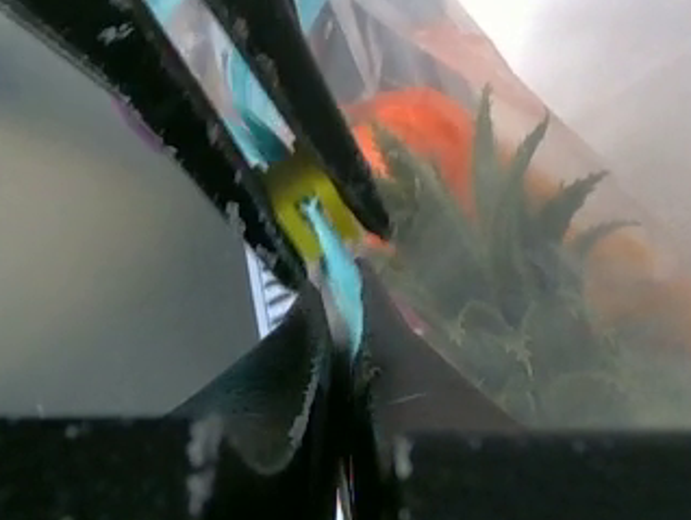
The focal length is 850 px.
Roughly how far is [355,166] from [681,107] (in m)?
0.27

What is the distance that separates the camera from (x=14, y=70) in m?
0.70

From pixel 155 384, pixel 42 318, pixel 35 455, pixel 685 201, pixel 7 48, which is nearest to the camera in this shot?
pixel 35 455

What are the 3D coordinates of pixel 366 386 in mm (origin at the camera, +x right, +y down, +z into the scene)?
(2, 13, 91)

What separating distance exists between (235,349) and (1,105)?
37.1 cm

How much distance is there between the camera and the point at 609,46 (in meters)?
0.37

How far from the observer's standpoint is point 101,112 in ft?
1.99

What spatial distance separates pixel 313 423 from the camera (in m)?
0.08

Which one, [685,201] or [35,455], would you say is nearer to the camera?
[35,455]

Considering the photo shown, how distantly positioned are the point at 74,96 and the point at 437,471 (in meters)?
0.65

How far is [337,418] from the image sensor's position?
0.09 meters

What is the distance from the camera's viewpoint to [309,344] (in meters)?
0.10

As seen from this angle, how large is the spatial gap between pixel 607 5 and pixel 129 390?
338 mm

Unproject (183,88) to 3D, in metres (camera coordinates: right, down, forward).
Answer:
(-0.020, -0.021, 0.104)

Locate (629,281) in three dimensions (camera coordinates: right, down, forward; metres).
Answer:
(0.106, 0.008, 0.318)

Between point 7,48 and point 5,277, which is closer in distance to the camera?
point 5,277

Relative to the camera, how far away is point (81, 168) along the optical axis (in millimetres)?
602

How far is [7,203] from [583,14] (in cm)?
45.9

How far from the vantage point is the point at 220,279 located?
48.7 cm

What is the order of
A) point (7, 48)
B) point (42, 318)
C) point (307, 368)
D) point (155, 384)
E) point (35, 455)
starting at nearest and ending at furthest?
point (35, 455) → point (307, 368) → point (155, 384) → point (42, 318) → point (7, 48)

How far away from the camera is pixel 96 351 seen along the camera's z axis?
536 mm

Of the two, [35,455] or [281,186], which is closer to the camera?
[35,455]

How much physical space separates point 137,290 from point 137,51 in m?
0.44
